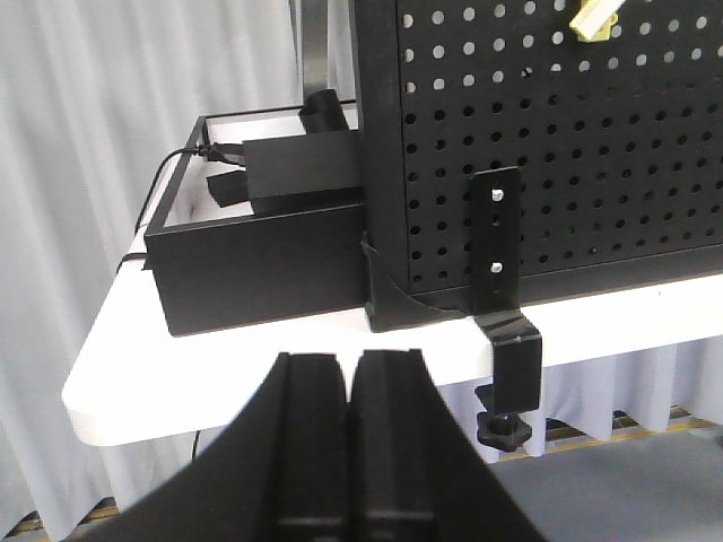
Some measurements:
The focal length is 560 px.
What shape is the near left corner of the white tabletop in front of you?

It is rounded.

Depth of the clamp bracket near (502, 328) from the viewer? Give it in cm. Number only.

33.2

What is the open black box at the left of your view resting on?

The white tabletop

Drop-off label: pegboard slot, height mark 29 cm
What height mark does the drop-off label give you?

29 cm

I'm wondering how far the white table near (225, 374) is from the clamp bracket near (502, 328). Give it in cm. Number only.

16.5

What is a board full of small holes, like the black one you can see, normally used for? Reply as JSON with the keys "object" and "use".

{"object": "pegboard", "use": "hanging tools and accessories"}

